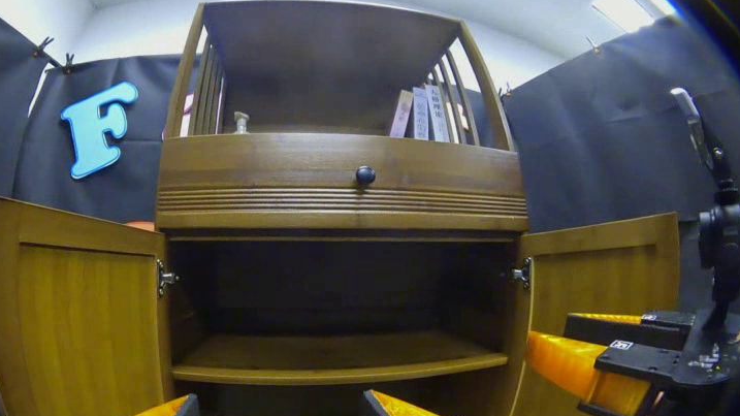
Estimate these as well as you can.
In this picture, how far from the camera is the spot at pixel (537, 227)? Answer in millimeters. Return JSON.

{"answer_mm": 1118}

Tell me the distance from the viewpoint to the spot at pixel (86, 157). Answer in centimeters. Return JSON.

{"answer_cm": 61.6}

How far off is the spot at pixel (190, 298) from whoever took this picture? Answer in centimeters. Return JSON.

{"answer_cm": 47.4}

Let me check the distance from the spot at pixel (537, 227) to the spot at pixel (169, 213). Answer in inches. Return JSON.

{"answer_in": 45.7}

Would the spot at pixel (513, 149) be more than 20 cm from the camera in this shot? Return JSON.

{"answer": true}

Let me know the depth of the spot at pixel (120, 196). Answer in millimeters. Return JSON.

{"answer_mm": 644}

